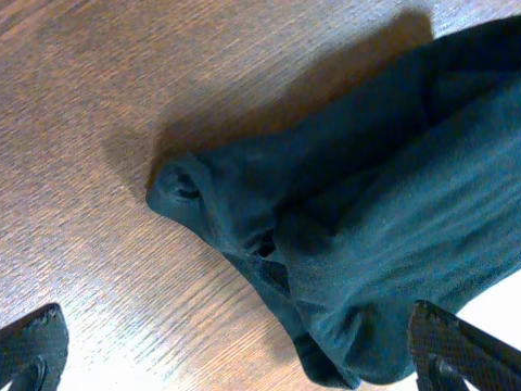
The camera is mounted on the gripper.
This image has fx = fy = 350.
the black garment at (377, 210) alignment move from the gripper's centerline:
Right 2.2 inches, up 0.2 inches
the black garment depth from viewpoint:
5.6 inches
